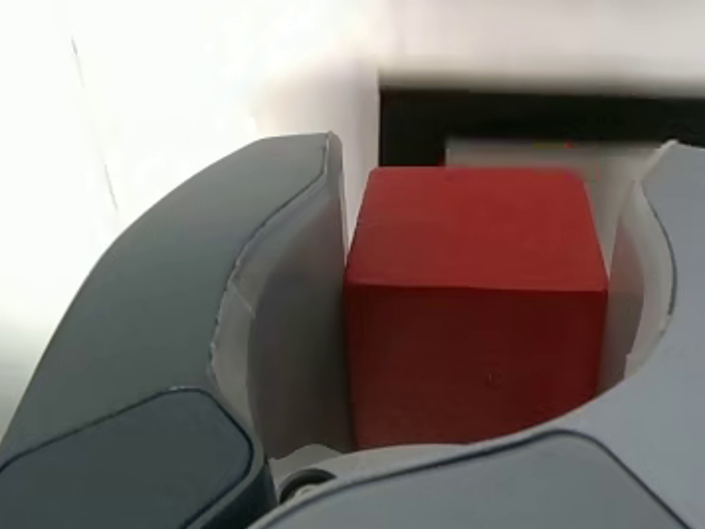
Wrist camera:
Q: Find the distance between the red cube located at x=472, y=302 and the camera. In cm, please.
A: 11.5 cm
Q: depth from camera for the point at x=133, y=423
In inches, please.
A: 2.9 in
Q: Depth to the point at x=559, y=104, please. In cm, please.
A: 19.5 cm
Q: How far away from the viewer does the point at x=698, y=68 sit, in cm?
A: 18.6 cm
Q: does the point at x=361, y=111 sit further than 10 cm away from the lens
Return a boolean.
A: true
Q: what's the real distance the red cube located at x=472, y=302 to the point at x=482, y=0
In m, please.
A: 0.095 m
